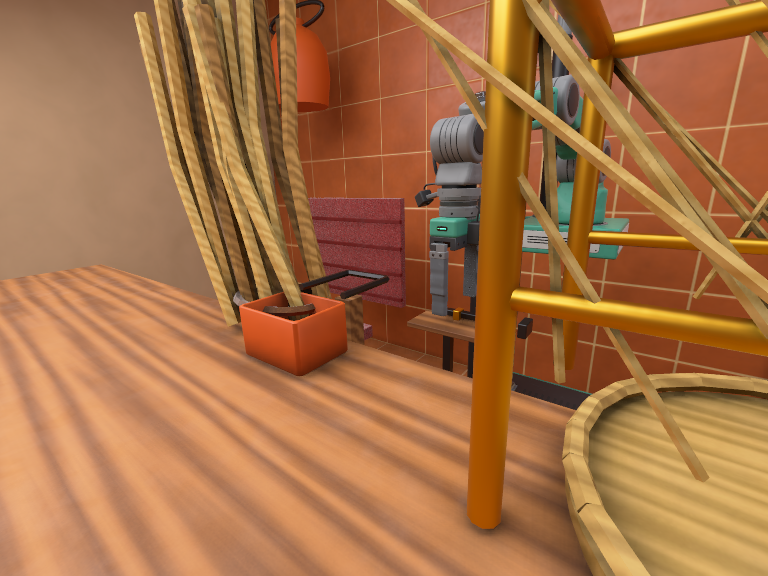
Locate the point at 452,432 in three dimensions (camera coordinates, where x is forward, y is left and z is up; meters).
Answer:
(0.375, -0.071, -0.149)

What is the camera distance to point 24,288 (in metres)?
0.987

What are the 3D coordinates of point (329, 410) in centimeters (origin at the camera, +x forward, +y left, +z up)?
(41.8, 6.3, -14.1)

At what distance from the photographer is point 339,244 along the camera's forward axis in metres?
1.832

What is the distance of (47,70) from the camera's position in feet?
5.525

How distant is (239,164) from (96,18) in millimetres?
2058

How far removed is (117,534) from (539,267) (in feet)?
5.820

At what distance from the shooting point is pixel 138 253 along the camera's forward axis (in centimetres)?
209.1

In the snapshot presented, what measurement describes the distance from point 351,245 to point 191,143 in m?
1.194

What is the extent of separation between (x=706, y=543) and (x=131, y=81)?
2.642 metres

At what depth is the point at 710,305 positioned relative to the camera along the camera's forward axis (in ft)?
4.593

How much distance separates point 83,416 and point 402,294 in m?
1.346

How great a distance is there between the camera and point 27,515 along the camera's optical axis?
294 millimetres

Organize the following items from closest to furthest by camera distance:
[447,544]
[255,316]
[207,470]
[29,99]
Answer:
[447,544], [207,470], [255,316], [29,99]

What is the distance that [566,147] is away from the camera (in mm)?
949

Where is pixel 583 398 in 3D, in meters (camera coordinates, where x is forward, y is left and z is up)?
(1.355, -0.744, -0.412)

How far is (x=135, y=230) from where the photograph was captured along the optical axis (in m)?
2.062

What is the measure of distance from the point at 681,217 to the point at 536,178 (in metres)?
1.684

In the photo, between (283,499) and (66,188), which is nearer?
(283,499)

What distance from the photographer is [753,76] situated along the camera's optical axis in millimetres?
1194

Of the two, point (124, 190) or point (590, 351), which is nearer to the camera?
point (590, 351)

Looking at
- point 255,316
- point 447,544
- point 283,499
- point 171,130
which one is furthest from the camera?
point 171,130
